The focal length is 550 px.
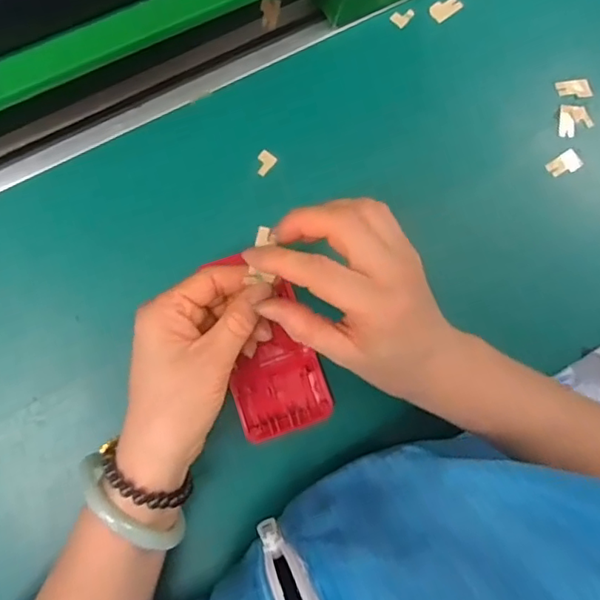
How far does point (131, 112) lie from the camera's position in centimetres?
38.9

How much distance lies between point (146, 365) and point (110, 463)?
5.3 cm

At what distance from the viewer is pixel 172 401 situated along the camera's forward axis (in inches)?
11.12

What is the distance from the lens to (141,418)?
0.28 m

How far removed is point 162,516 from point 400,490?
0.416 feet

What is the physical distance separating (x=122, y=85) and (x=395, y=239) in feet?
0.81

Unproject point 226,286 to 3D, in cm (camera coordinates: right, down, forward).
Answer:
(-4.3, -1.0, 30.6)

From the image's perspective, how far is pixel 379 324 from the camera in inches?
11.57

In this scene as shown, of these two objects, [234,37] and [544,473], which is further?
[234,37]

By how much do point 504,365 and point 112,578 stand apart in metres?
0.23

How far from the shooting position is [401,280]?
0.979ft

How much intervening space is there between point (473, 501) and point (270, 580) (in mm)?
103

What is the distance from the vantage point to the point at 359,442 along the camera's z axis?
0.41m

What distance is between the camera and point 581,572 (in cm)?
25.9

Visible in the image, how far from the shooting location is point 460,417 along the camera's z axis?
1.094 ft

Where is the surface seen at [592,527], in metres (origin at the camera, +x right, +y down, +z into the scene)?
(0.118, 0.089, 0.266)

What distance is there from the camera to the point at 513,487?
0.29 m

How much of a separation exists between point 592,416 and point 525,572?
0.12m

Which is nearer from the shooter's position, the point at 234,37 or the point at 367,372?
the point at 367,372

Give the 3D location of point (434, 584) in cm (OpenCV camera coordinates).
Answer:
(5.4, 11.6, 27.0)
